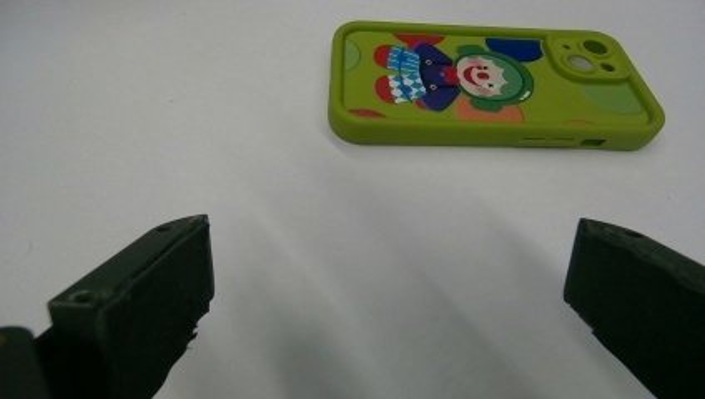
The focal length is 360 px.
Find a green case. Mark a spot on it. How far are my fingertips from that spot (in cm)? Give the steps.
Where the fingertips would meet: at (381, 220), depth ≈ 11.2 cm
Green case: at (439, 85), depth ≈ 16.9 cm
Forward = object depth − fingertip depth = 16.9 − 11.2 = 5.7 cm
Right of the fingertips ≈ 3.2 cm
Down from the fingertips ≈ -6.0 cm
Straight-line distance = √(forward² + right² + down²) = √(5.7² + 3.2² + (-6.0)²) = 8.9 cm
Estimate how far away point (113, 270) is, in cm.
6.1
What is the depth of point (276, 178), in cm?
15.3
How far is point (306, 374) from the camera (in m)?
0.11
